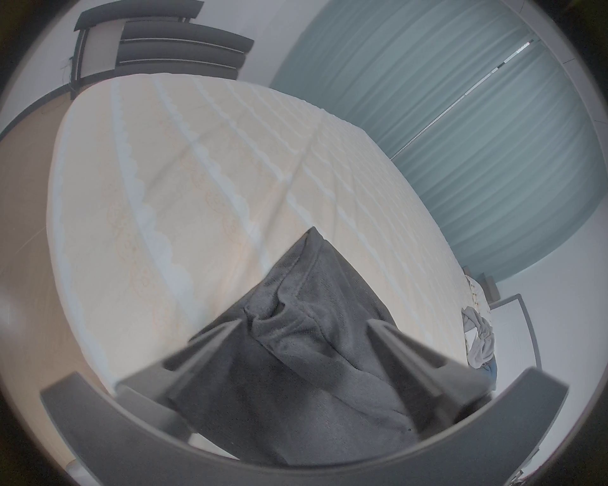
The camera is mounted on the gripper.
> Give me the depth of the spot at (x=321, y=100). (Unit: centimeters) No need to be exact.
130 cm.
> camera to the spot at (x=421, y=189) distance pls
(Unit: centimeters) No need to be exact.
120 cm.
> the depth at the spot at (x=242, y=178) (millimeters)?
164 mm.
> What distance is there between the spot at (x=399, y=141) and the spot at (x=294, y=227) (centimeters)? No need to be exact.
153 cm.
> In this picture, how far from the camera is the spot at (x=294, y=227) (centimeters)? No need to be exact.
18 cm.
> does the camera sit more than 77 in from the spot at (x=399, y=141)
No.
